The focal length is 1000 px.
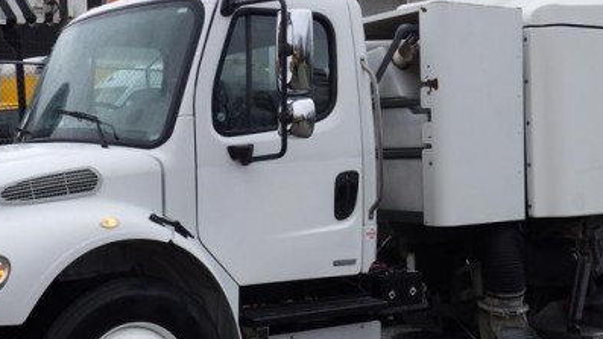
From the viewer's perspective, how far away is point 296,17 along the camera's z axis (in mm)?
5129

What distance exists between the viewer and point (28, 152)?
5.25 metres

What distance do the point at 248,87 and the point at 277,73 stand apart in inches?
6.8

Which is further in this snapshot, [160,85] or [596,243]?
[596,243]

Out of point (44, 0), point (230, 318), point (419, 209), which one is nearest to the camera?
point (230, 318)

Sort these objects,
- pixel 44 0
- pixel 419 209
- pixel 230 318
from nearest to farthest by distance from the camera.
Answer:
pixel 230 318, pixel 419 209, pixel 44 0

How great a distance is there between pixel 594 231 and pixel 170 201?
3.36 metres

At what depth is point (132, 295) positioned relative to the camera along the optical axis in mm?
4805

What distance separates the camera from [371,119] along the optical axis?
5.90 m

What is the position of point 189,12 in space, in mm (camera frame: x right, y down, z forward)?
(-607, -846, 5417)

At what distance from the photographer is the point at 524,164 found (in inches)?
258

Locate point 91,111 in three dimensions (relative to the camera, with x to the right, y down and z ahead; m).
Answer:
(-1.15, -0.32, 5.52)

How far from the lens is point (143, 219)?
493 cm

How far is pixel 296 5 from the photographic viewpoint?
571cm

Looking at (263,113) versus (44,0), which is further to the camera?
(44,0)

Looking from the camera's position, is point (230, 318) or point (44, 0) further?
point (44, 0)

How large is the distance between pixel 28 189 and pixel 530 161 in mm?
3336

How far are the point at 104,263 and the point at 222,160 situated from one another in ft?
2.66

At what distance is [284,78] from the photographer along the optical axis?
204 inches

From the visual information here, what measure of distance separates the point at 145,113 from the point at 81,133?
40cm

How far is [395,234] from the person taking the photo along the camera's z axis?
657 cm

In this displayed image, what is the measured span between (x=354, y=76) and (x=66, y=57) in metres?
1.73

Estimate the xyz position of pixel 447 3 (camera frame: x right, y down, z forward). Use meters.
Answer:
(0.90, -1.02, 6.12)
